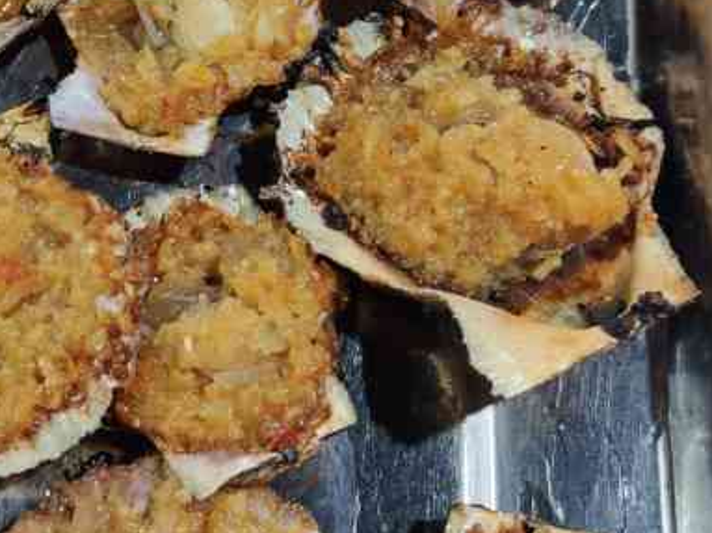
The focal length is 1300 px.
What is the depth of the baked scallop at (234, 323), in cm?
28.9
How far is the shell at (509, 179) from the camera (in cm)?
29.9
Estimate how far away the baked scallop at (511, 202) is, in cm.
29.9
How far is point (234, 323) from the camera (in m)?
0.275
